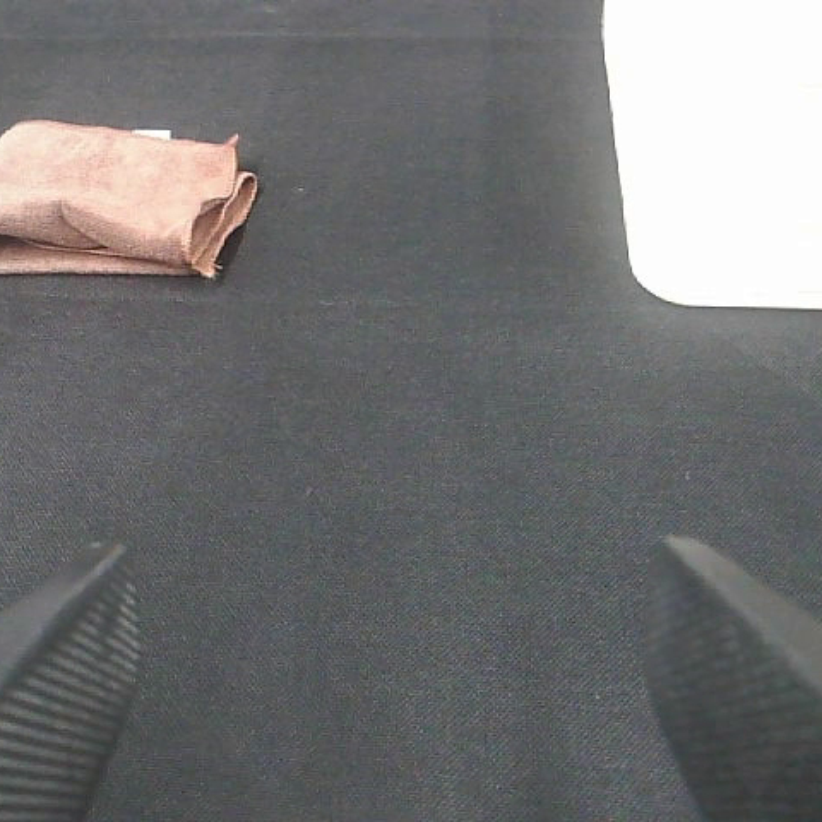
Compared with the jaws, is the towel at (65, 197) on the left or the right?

left

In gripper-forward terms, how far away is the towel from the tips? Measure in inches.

15.5

